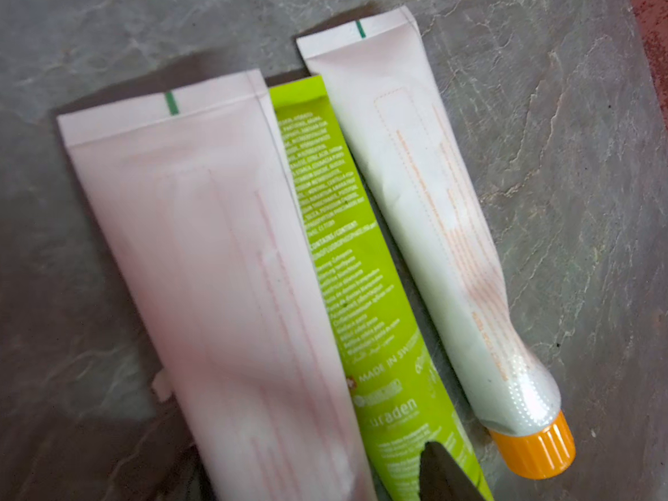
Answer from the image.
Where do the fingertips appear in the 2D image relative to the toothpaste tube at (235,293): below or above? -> In the 2D image, the fingertips are below the toothpaste tube at (235,293).
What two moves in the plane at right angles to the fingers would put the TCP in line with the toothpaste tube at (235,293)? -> 0.7 inches left and 1.6 inches up should do it.
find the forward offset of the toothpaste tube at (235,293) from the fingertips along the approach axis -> 0.4 inches from the fingertips.
